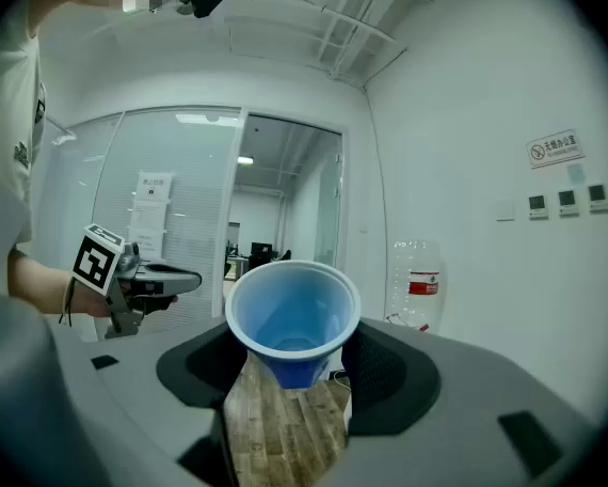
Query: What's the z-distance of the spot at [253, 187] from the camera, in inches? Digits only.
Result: 182.4
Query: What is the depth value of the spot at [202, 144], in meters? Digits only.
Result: 0.992
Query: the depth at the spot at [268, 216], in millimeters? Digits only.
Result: 4687
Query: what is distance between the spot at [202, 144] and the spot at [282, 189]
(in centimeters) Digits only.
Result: 379.7
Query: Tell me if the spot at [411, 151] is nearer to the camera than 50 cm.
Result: No
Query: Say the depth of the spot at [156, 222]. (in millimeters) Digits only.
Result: 902
